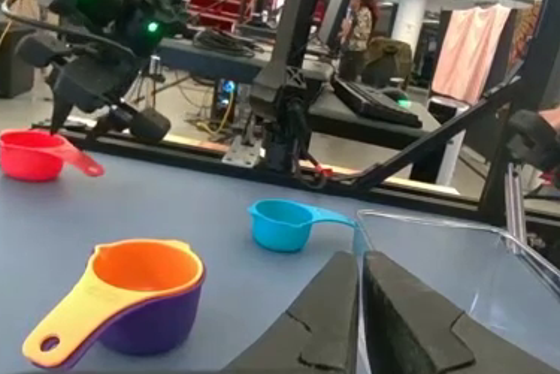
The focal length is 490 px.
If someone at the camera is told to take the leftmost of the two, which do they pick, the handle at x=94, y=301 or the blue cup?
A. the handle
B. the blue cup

A.

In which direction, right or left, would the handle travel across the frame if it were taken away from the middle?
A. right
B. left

B.

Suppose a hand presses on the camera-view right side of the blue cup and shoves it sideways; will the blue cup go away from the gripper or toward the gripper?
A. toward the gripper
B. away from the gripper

B.

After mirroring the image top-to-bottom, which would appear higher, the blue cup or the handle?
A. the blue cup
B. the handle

B.

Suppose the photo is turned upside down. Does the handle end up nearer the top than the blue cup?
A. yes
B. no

A.

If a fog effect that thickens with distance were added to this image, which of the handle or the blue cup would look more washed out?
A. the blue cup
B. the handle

A.

